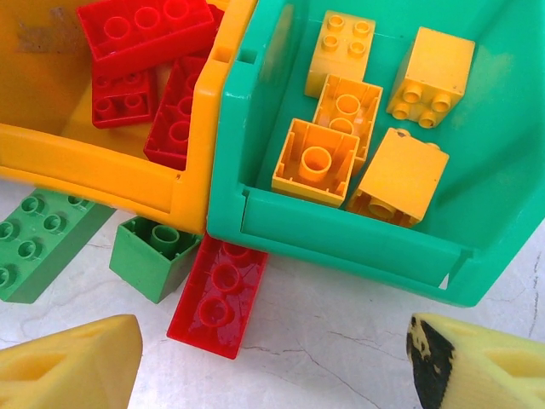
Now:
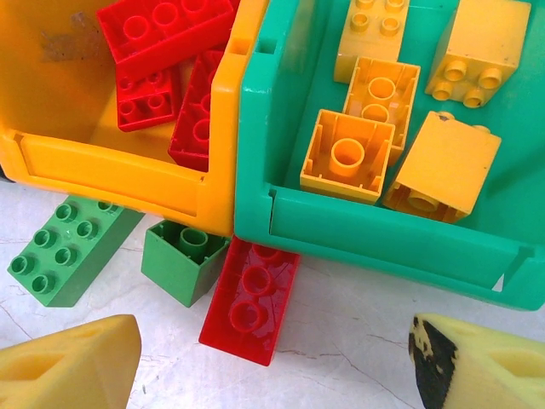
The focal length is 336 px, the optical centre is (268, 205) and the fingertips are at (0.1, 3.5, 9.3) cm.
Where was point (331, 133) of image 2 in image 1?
[302, 141]
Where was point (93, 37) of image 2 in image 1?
[70, 32]
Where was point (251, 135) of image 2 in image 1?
[229, 136]
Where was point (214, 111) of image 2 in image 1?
[195, 112]
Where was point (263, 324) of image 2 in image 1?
[230, 320]
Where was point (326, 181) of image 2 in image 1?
[296, 183]
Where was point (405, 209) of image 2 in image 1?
[366, 214]
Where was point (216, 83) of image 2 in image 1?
[199, 86]
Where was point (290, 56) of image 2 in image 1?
[268, 68]
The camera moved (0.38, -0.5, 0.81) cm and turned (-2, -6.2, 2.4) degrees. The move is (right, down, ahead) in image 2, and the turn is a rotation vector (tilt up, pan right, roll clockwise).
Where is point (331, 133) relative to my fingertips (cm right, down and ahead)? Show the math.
In image 1: (302, 141)
Lens distortion: small
With the camera's turn undone = (302, 141) rotated by (2, 6.2, -2.4) degrees = (337, 125)
Disparity in y = 125 - 133 = -8 px, too small to triangulate
Depth ≈ 14.4 cm
Right of the camera = (x - centre x) × depth / focal length = (331 - 268) × 14.4 / 336 = 2.7 cm
Down from the camera = (y - centre y) × depth / focal length = (133 - 205) × 14.4 / 336 = -3.1 cm
Offset = (right, down, depth) - fingertips = (2.7, -3.1, 14.4) - (0.1, 3.5, 9.3) = (2.6, -6.6, 5.1) cm
Between the fingers? no
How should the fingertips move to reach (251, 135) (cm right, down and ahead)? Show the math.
In image 1: (229, 136)
Lens distortion: small
With the camera's turn undone = (229, 136) rotated by (2, 6.2, -2.4) degrees = (262, 125)
Disparity in x = 262 - 251 = 11 px
Pixels from centre = 262 - 268 = -6 px
Depth = (focal length × move right - pixels from centre × move ahead) / disparity = (336 × 0.38 - (-6) × 0.81) / 11 = (127.68 - (-4.86)) / 11 = 132.54 / 11 = 12.0 cm
Right of the camera = (x - centre x) × depth / focal length = (251 - 268) × 12.0 / 336 = -0.6 cm
Down from the camera = (y - centre y) × depth / focal length = (135 - 205) × 12.0 / 336 = -2.5 cm
Offset = (right, down, depth) - fingertips = (-0.6, -2.5, 12.0) - (0.1, 3.5, 9.3) = (-0.7, -6.0, 2.7) cm
Between the fingers? no
